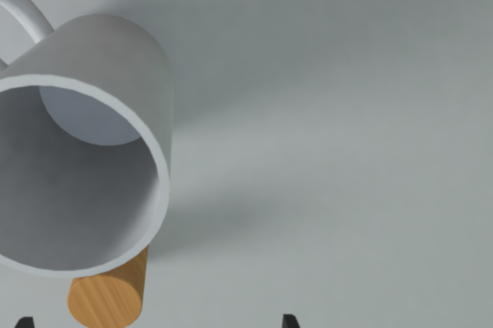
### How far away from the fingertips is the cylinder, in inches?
3.2 inches.

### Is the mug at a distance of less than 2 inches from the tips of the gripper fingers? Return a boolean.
False

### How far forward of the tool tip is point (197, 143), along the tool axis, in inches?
4.4 inches.

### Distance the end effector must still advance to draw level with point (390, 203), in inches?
4.5 inches.

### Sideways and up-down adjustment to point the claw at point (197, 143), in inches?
Right: 0.6 inches, up: 0.6 inches.

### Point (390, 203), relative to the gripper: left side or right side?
Right.

